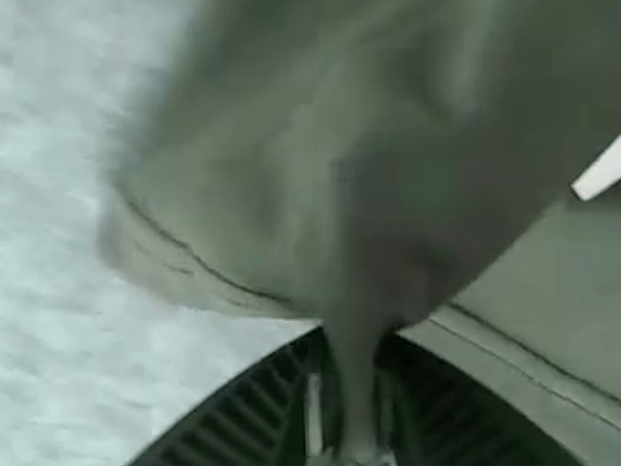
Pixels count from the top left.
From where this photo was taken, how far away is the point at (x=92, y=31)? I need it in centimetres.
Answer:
20.7 cm.
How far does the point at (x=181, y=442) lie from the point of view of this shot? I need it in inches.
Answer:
4.0 in.
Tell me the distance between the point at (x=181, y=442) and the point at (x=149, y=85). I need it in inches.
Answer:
5.0 in.
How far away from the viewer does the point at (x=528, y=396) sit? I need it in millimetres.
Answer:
200 mm.
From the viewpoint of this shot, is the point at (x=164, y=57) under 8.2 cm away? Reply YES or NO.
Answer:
NO.
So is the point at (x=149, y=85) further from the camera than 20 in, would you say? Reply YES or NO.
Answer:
NO.
